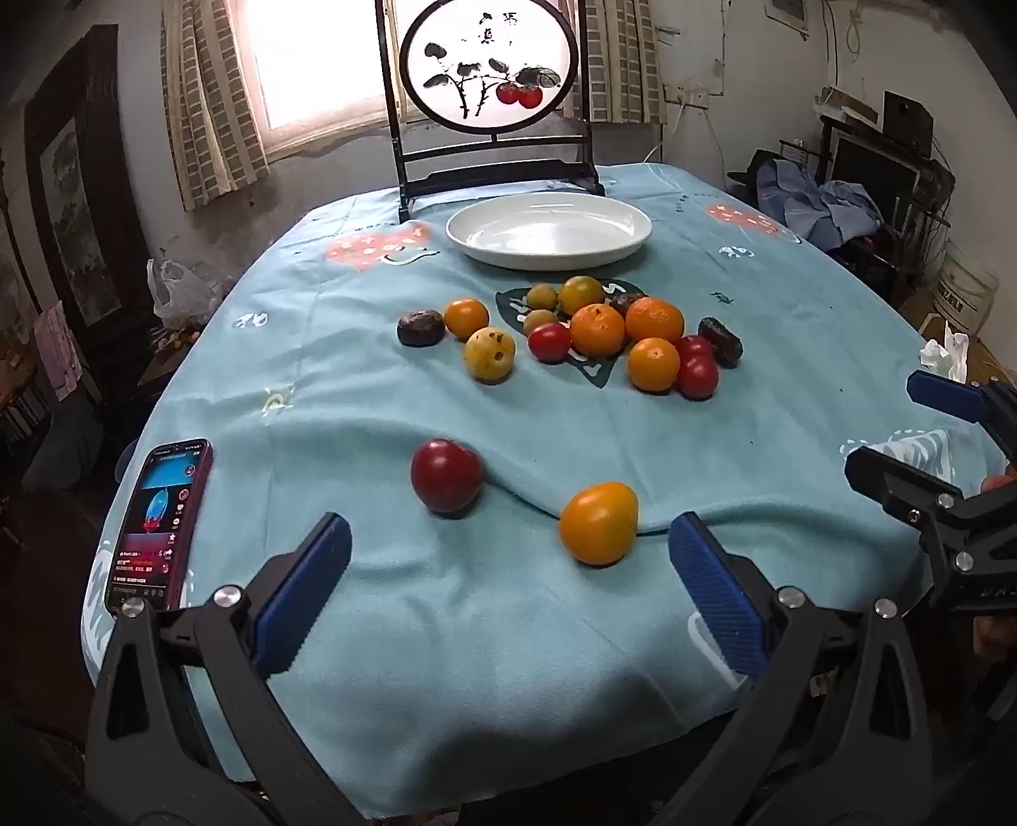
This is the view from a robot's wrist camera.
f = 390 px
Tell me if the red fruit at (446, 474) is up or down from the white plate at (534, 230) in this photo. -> down
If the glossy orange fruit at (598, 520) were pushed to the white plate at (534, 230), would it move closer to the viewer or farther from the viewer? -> farther
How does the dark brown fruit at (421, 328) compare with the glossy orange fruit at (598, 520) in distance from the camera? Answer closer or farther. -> farther
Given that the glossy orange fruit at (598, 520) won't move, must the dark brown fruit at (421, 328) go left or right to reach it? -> right
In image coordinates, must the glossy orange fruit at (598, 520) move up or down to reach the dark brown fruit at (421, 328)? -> up
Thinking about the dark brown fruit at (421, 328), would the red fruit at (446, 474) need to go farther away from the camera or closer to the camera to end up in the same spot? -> farther
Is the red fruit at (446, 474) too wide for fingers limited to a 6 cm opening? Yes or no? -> No.
